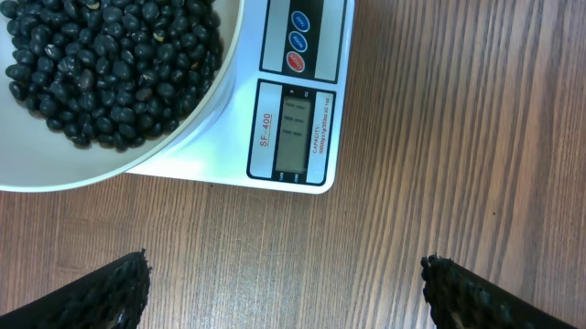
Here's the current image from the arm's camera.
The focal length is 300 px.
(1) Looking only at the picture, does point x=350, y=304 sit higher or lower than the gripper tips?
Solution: Lower.
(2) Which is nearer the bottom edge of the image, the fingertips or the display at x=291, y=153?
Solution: The fingertips.
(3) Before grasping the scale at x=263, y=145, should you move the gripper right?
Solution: No.
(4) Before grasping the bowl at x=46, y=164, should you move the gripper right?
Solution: No.
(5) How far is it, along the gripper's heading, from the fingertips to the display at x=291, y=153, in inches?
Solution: 4.6 in.
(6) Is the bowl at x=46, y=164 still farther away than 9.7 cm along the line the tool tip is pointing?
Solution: No.
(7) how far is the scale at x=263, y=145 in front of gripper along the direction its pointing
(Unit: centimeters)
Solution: 11.6 cm.
